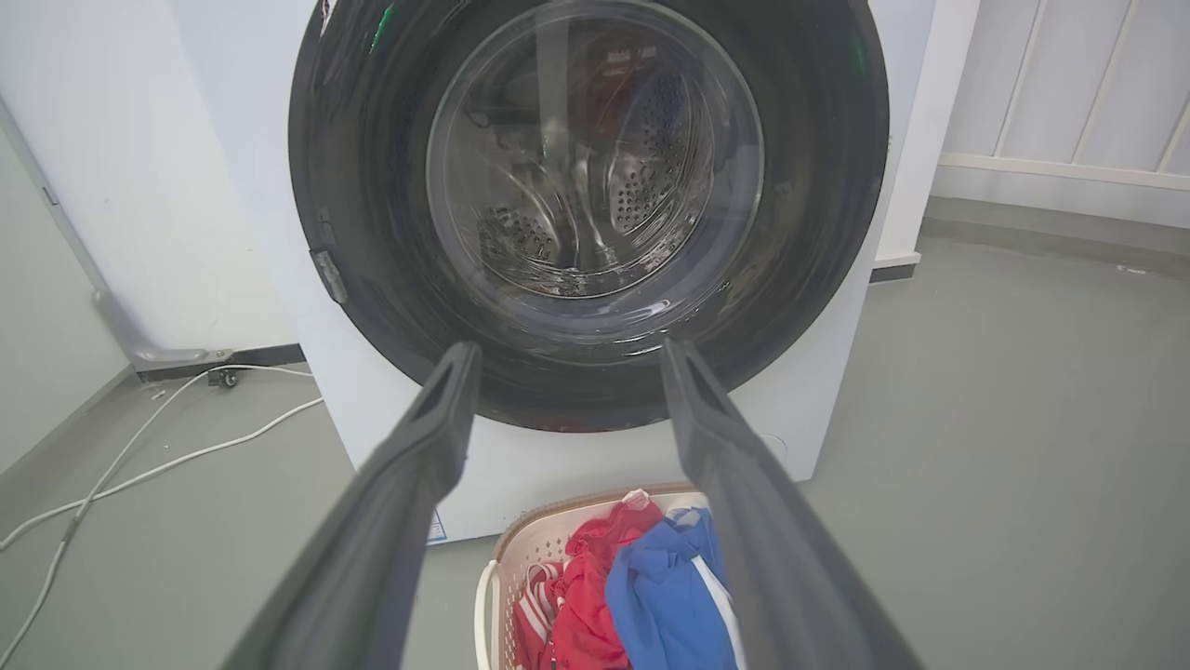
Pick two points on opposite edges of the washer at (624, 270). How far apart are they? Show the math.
Actual size ≈ 60.4 cm
Opposite edges: (271, 270), (869, 270)
Size in the image = 869 - 271 = 598 px
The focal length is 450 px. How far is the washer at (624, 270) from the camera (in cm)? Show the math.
Depth = focal length × actual size / size in the image = 450 × 60.4 / 598 = 45.5 cm
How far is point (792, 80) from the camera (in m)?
0.360
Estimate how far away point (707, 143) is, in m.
0.427
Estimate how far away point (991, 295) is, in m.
1.141
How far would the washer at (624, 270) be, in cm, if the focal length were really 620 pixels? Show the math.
Depth = focal length × actual size / size in the image = 620 × 60.4 / 598 = 62.6 cm
